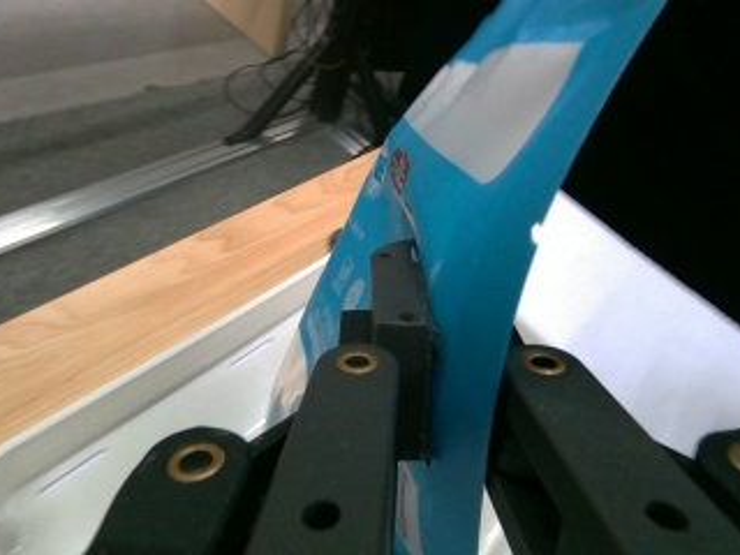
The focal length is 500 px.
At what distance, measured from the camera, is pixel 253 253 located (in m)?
0.405

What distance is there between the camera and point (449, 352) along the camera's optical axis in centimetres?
8.0

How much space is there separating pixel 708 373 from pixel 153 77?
165.5cm

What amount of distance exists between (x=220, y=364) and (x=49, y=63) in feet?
5.202

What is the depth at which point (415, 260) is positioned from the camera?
101 millimetres

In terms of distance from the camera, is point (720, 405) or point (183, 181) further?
point (183, 181)

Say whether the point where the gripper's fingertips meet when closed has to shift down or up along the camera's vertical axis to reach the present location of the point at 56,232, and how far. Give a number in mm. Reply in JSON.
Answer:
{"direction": "up", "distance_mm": 105}

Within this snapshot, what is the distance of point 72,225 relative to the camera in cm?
115.4

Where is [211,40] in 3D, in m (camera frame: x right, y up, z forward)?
(-0.570, 0.852, 1.793)

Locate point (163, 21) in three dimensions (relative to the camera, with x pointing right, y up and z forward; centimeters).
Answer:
(-73.9, 91.3, 177.7)

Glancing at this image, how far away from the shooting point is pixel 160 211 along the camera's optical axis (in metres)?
1.253

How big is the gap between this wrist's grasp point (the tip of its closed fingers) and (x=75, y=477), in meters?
0.236

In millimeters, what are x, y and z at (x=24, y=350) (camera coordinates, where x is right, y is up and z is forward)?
(-213, -45, 306)

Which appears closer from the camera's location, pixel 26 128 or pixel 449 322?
pixel 449 322

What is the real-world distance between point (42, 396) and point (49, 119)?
1.337m

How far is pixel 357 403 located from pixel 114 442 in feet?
0.841

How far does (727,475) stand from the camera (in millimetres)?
56

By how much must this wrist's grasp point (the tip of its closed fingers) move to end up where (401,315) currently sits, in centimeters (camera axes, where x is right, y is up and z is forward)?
(-0.4, -0.4, -2.9)

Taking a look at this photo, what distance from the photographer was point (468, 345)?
7.8 cm

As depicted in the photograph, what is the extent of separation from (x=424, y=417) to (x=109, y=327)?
0.308m

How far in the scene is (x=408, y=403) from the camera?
0.081 m

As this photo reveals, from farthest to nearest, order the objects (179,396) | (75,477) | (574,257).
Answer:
(574,257), (179,396), (75,477)

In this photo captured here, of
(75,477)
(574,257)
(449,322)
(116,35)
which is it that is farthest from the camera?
(116,35)

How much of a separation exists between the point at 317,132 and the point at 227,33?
0.605 meters

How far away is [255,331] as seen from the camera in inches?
12.83

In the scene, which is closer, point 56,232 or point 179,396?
point 179,396

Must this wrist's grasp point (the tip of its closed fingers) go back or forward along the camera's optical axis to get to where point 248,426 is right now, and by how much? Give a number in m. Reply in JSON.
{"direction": "forward", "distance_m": 0.185}
